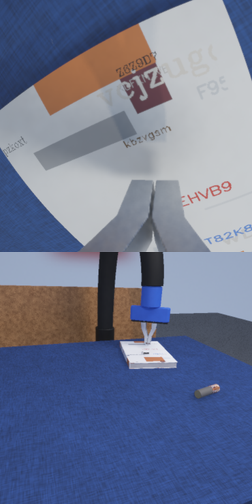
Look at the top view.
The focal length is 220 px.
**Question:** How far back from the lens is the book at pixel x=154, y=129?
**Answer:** Looks like 10.2 centimeters.

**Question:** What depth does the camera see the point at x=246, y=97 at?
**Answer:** It's roughly 8.6 centimeters from the lens.

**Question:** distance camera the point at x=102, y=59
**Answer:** The point at x=102, y=59 sits about 9.3 centimeters away.

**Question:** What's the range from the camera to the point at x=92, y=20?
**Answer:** Roughly 10.4 centimeters.

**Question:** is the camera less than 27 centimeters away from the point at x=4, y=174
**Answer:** Yes.

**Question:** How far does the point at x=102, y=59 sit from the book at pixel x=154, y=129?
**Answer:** 4.0 centimeters

